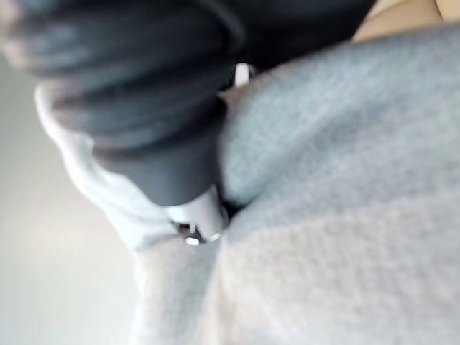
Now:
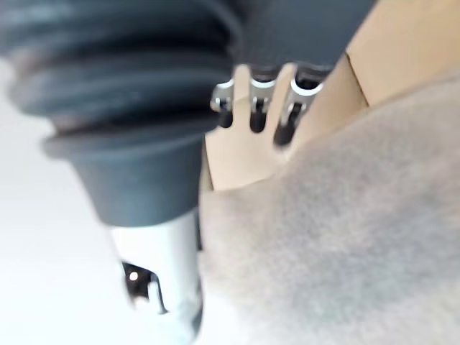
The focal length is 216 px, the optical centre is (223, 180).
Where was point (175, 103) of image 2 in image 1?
on the gripper
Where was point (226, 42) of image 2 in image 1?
on the gripper
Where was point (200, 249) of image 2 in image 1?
moved
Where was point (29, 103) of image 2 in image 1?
moved
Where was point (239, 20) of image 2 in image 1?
on the gripper
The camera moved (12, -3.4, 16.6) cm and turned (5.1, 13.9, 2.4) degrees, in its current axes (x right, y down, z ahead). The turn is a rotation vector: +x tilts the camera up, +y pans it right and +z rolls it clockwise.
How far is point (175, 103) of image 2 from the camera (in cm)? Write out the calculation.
Same point in image 1: it moves with the camera, so can't triangulate
Estimated depth ~ 6.1 cm
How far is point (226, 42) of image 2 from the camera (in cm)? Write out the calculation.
Same point in image 1: it moves with the camera, so can't triangulate
Estimated depth ~ 6.4 cm
